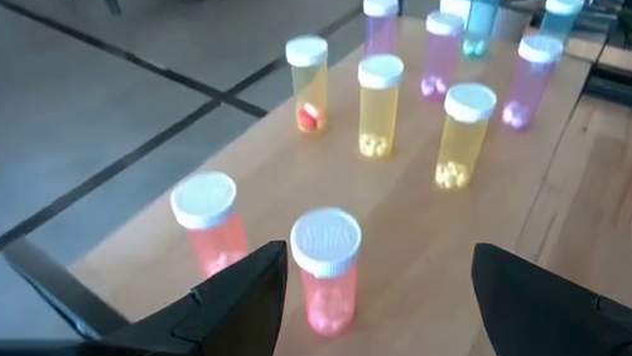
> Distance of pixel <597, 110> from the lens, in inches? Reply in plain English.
Looking through the camera, pixel <597, 110> is about 21.4 inches away.
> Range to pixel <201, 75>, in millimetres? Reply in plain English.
In this image, the depth of pixel <201, 75> is roughly 2355 millimetres.
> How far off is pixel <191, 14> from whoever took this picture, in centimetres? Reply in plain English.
Pixel <191, 14> appears at a camera distance of 296.3 centimetres.
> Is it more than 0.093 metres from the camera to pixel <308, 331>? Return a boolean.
true
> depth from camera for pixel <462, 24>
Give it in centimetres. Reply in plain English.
The range from the camera to pixel <462, 24> is 28.7 centimetres.
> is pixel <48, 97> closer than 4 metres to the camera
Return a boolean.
true
